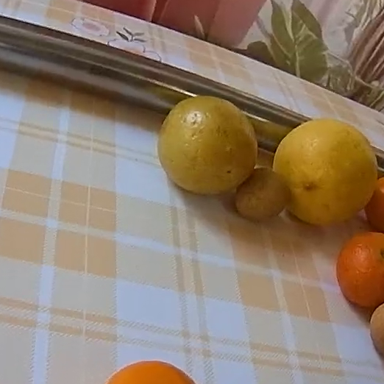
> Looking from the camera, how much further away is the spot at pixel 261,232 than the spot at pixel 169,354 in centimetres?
8
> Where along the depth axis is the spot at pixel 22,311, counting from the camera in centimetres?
18
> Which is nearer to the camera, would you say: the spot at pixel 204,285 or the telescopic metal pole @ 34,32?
spot at pixel 204,285
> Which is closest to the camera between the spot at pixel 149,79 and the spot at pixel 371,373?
spot at pixel 371,373
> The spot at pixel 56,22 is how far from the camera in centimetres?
35
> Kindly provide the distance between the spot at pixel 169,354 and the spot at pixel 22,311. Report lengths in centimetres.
6
